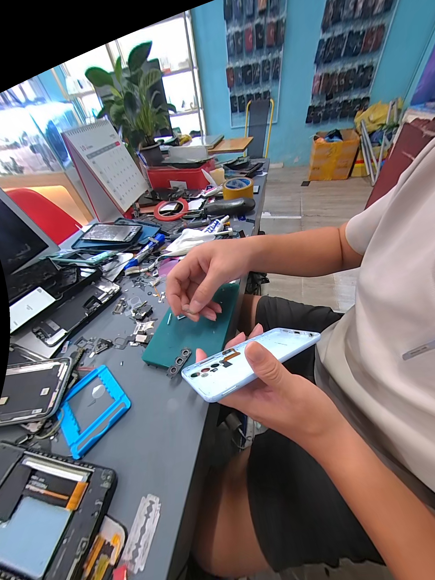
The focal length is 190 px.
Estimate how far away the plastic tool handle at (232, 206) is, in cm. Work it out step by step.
Edges: (203, 209), (255, 205)
Actual size ≈ 14.8 cm
Size in pixels = √((255 - 203)² + (209 - 205)²) = 52 px
Depth = focal length × actual size / size in pixels = 190 × 14.8 / 52 = 54.1 cm
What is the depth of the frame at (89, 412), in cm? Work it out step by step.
Edges: (116, 381), (63, 436)
Actual size ≈ 9.8 cm
Size in pixels = √((116 - 63)² + (436 - 381)²) = 76 px
Depth = focal length × actual size / size in pixels = 190 × 9.8 / 76 = 24.5 cm
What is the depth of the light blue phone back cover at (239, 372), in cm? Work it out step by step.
Edges: (201, 397), (319, 333)
Actual size ≈ 16.2 cm
Size in pixels = √((319 - 201)² + (397 - 333)²) = 134 px
Depth = focal length × actual size / size in pixels = 190 × 16.2 / 134 = 23.0 cm
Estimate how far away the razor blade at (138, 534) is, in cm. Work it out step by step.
Edges: (153, 494), (129, 574)
Actual size ≈ 7.4 cm
Size in pixels = √((153 - 129)² + (574 - 494)²) = 84 px
Depth = focal length × actual size / size in pixels = 190 × 7.4 / 84 = 16.7 cm
